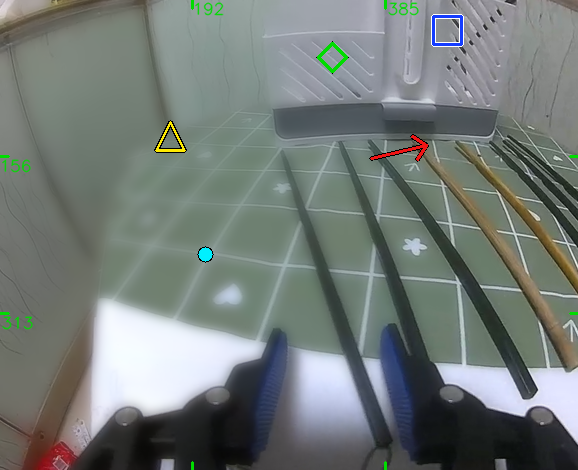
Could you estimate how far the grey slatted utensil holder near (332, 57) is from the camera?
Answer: 24 cm, roughly.
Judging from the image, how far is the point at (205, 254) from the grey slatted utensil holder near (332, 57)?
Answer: They're about 19 cm apart.
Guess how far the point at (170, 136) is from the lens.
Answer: It's roughly 35 cm from the lens.
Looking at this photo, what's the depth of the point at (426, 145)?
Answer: The point at (426, 145) sits about 27 cm away.
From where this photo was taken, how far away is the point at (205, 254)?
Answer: Depth: 19 cm.
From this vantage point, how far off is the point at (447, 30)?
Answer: Approximately 21 cm.
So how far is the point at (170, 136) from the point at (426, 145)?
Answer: It's about 29 cm.
